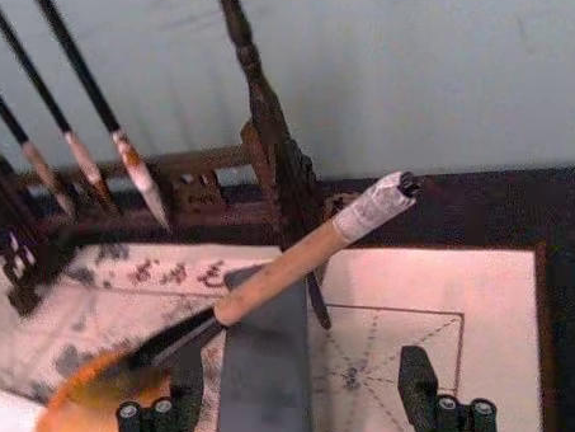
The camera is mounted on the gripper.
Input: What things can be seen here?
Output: Hanging brushes, a dark wooden stand, marked paper, a grey bar, an orange object, a tan stick with a whitish end, gripper fingers
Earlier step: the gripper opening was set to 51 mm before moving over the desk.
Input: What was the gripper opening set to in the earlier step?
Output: The gripper opening was set to 51 mm.
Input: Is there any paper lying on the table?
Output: Yes, there are sheets of paper on the table.
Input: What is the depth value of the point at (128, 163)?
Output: 32.1 cm
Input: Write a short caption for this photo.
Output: A robot gripper hovers over a calligraphy desk with brushes hanging from a dark wooden stand.
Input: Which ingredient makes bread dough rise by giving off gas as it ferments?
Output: Yeast
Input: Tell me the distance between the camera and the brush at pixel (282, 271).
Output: 21.9 cm
